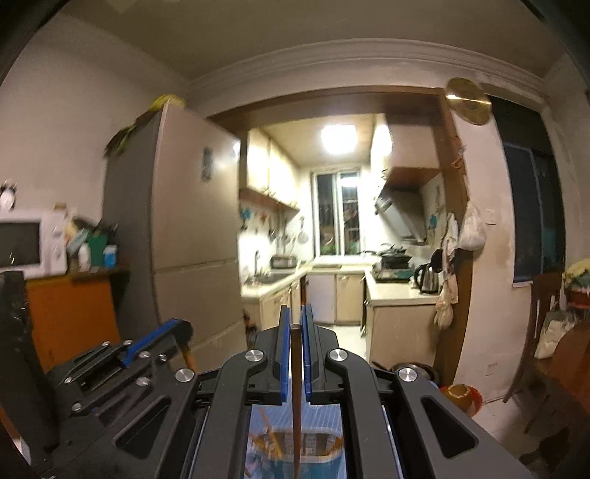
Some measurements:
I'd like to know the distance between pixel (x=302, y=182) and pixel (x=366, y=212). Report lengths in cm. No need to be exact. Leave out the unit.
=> 109
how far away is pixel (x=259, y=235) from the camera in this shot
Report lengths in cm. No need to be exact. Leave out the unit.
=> 295
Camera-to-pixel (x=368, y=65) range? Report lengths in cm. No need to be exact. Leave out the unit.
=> 106
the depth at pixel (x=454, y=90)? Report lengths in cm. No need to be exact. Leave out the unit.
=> 89
